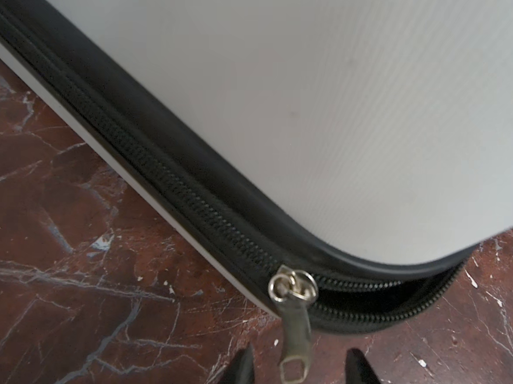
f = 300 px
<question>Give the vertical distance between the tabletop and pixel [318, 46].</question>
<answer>16.5 cm.</answer>
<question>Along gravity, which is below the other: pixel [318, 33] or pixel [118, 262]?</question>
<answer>Pixel [118, 262].</answer>
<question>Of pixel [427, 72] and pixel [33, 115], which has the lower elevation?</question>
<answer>Pixel [33, 115].</answer>
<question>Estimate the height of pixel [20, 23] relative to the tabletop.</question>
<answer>10.8 cm.</answer>
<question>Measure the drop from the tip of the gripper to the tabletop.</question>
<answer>9.6 cm.</answer>
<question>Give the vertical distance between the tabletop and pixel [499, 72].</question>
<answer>17.4 cm.</answer>
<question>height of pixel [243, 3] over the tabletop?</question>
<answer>16.2 cm.</answer>
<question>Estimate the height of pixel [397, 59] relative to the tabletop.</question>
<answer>16.9 cm.</answer>
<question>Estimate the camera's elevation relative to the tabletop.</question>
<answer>20.1 cm.</answer>
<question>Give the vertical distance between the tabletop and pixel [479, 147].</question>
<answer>16.3 cm.</answer>
